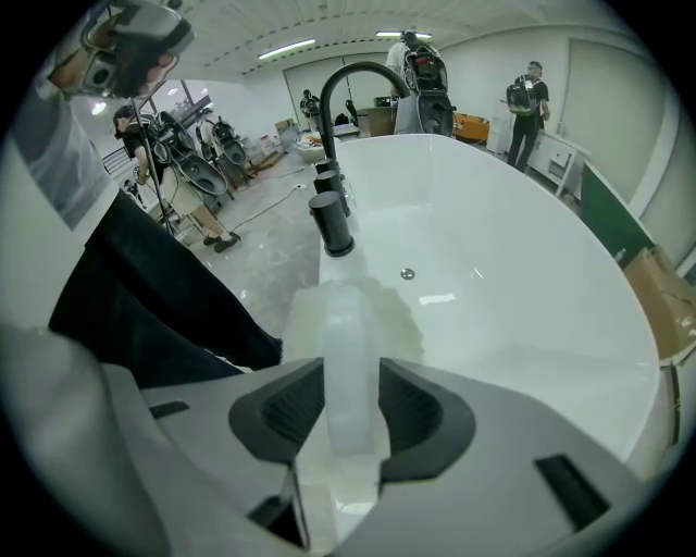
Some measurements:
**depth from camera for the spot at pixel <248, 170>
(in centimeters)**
roughly 291 cm

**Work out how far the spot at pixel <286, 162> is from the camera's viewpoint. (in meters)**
roughly 3.00 m

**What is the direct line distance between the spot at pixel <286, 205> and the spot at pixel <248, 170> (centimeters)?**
roughly 251 cm

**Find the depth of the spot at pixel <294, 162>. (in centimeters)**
roughly 285 cm

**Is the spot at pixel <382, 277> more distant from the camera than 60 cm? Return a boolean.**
true

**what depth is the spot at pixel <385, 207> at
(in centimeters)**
roughly 106 cm

